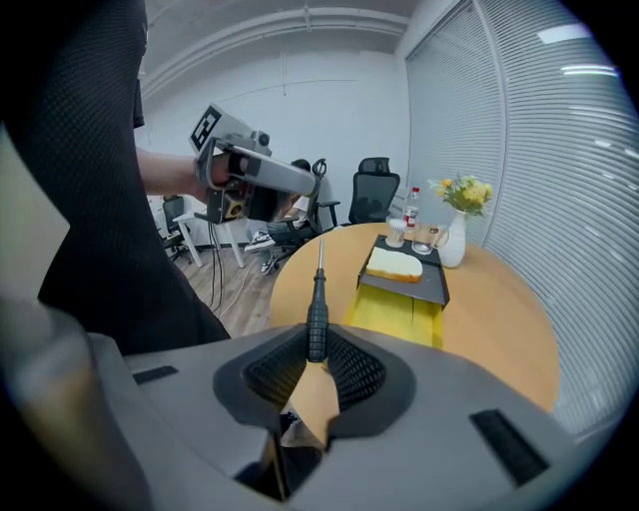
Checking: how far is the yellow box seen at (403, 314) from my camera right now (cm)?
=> Roughly 30.9 centimeters from the viewpoint.
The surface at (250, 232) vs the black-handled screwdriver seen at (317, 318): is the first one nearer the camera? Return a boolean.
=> False
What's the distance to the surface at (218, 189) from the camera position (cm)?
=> Estimated at 15.9 centimeters.
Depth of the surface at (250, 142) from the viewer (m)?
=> Roughly 0.166 meters.
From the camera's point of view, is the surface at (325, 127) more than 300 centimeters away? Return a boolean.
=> False
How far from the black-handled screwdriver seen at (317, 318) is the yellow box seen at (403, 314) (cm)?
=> The distance is about 29.1 centimeters.
